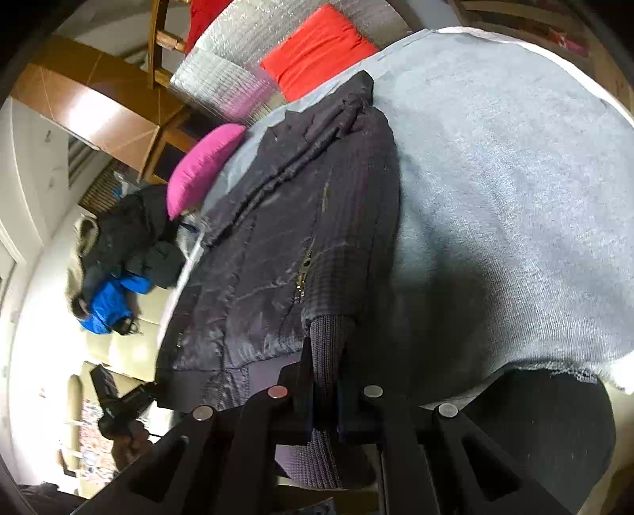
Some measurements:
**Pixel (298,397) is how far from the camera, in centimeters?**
Around 8.4 cm.

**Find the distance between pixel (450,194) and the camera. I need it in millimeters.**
It's about 165 mm away.

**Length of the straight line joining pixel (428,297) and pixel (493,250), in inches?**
Close to 2.2 in.

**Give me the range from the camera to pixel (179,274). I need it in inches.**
Around 32.0 in.

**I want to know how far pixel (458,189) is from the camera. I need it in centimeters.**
The camera is 16.1 cm from pixel (458,189).

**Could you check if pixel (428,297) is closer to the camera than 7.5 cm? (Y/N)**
N

